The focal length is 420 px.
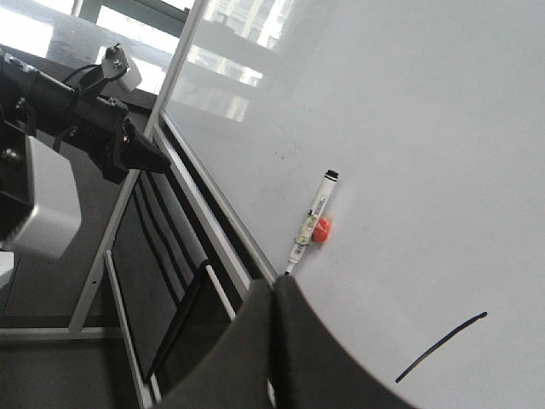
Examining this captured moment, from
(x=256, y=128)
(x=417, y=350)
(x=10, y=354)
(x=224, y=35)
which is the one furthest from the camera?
(x=10, y=354)

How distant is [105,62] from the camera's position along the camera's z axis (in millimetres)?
450

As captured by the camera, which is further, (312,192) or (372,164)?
(312,192)

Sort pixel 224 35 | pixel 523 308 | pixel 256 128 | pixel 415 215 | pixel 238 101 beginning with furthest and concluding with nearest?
pixel 224 35, pixel 238 101, pixel 256 128, pixel 415 215, pixel 523 308

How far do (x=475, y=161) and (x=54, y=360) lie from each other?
136.3cm

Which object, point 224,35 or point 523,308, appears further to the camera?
point 224,35

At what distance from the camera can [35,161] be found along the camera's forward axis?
0.793 feet

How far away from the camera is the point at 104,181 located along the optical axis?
43.05 inches

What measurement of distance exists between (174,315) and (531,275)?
0.600m

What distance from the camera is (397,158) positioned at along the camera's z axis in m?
0.419

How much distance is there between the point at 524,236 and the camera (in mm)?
313

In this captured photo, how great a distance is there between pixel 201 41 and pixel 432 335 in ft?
2.466

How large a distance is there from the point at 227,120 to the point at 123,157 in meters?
0.270

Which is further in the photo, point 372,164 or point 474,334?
point 372,164

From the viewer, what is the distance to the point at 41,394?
1.176 metres

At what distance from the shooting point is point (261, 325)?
0.085 meters

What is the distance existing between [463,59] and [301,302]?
35.9cm

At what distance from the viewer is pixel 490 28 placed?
0.362 metres

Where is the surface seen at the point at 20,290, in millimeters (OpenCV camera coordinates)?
(-724, 270, 1189)

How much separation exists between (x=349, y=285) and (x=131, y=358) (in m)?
0.626

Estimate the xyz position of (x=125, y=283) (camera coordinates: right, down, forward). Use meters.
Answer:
(-0.357, 0.208, 0.995)

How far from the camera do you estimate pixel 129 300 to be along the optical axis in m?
0.948

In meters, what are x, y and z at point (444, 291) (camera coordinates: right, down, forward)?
(0.142, 0.081, 0.353)
